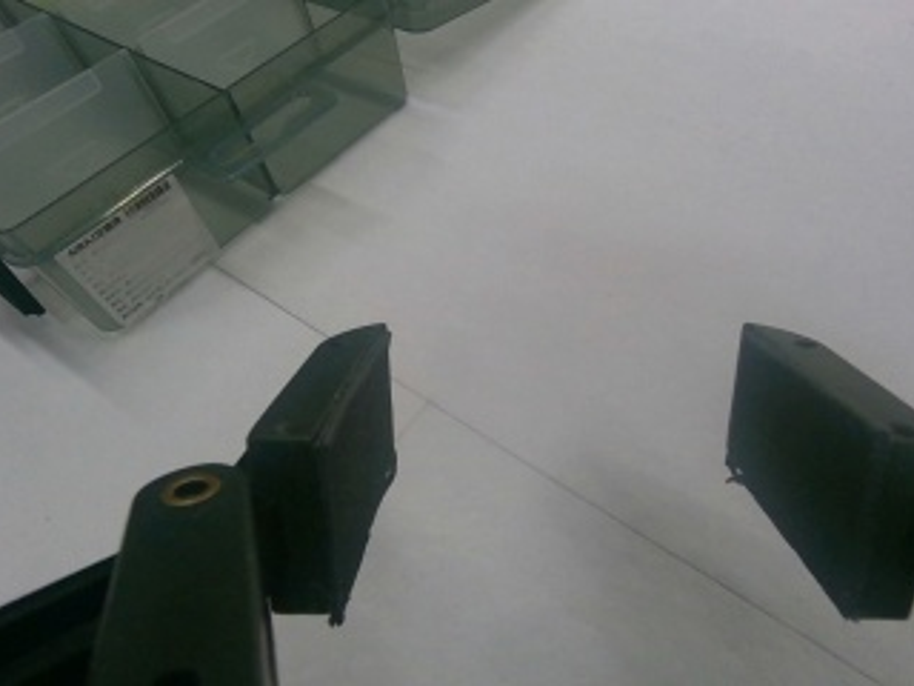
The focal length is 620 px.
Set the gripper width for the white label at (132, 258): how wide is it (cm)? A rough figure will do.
3
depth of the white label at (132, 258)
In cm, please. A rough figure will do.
16
